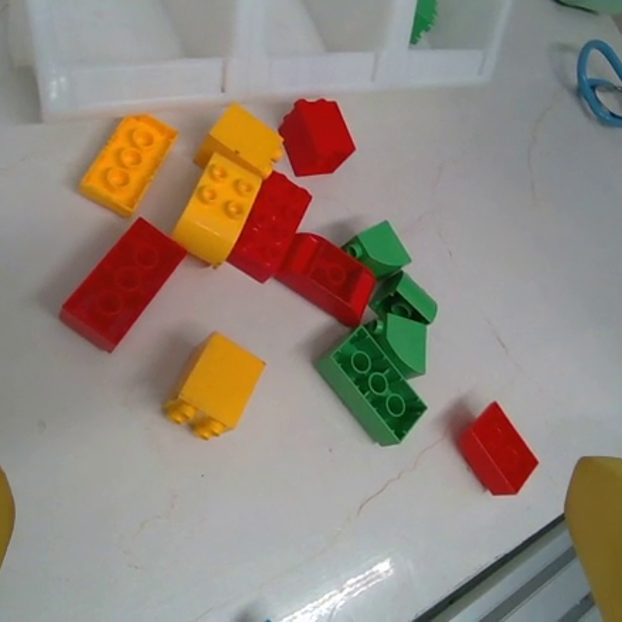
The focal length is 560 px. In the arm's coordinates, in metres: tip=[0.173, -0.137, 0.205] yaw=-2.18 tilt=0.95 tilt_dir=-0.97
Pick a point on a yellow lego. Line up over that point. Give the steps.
Yellow lego: pixel (214, 386)
Spot straight below the gripper: (101, 512)
Offset right in the picture ≈ 0.041 m
Offset up in the picture ≈ 0.057 m
Picture right, in the arm's axes = (cos(yaw), sin(yaw)) = (cos(-2.18), sin(-2.18)) = (-0.572, -0.820)
Picture up, in the arm's axes = (-sin(yaw), cos(yaw)) = (0.820, -0.572)
Move = offset right * picture right + offset up * picture up = 0.041 * (-0.572, -0.820) + 0.057 * (0.820, -0.572) = (0.023, -0.066) m
New position = tip + move = (0.173, -0.137) + (0.023, -0.066) = (0.196, -0.203) m
Length of the move = sqrt(0.023^2 + (-0.066)^2) = 0.070 m
Lined up before moving (within 0.02 m)? 0.070 >= 0.02, so no
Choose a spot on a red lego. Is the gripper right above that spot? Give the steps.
Red lego: pixel (498, 448)
Spot straight below the gripper: (101, 512)
Offset right in the picture ≈ 0.227 m
Offset up in the picture ≈ 0.036 m
Picture right, in the arm's axes = (cos(yaw), sin(yaw)) = (cos(-2.18), sin(-2.18)) = (-0.572, -0.820)
Picture up, in the arm's axes = (-sin(yaw), cos(yaw)) = (0.820, -0.572)
Move = offset right * picture right + offset up * picture up = 0.227 * (-0.572, -0.820) + 0.036 * (0.820, -0.572) = (-0.100, -0.207) m
New position = tip + move = (0.173, -0.137) + (-0.100, -0.207) = (0.073, -0.344) m
Length of the move = sqrt((-0.100)^2 + (-0.207)^2) = 0.230 m
Lined up (within 0.02 m)? 0.230 >= 0.02, so no
